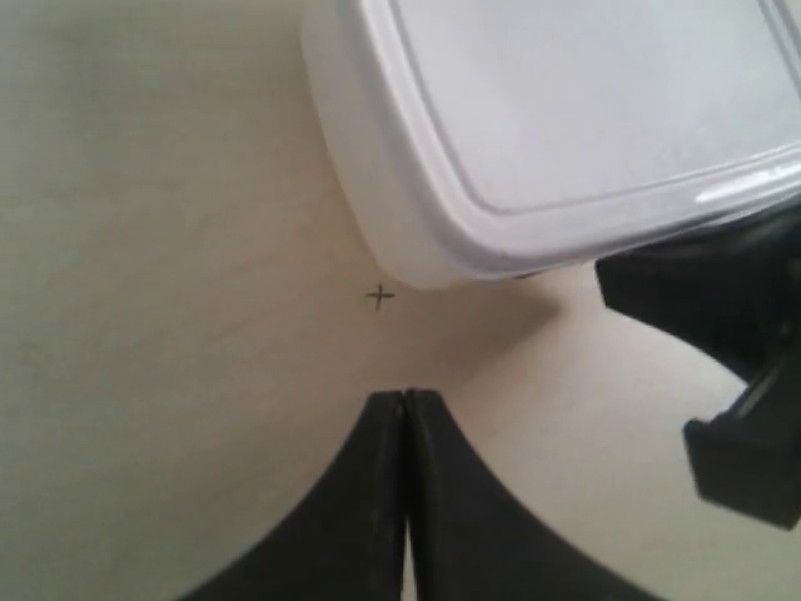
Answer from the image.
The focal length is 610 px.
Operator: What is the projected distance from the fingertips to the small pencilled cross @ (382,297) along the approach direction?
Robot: About 4.0 in, forward only.
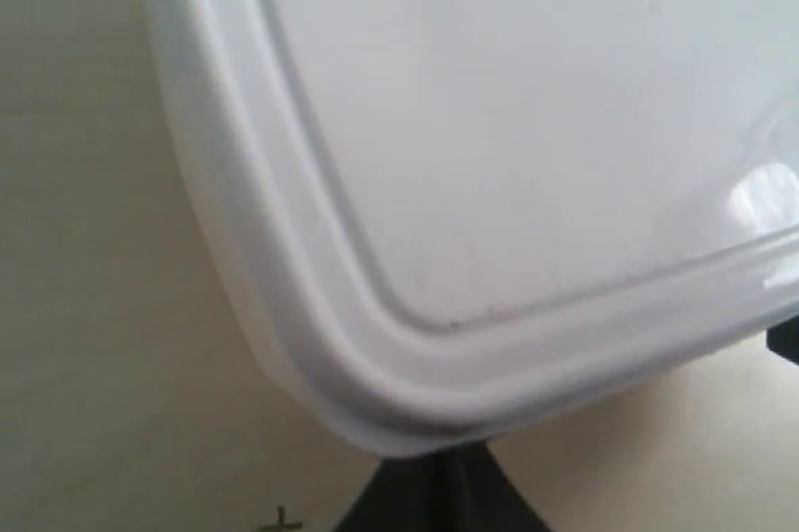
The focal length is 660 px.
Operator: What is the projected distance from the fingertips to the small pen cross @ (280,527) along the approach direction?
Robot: About 0.7 in, forward only.
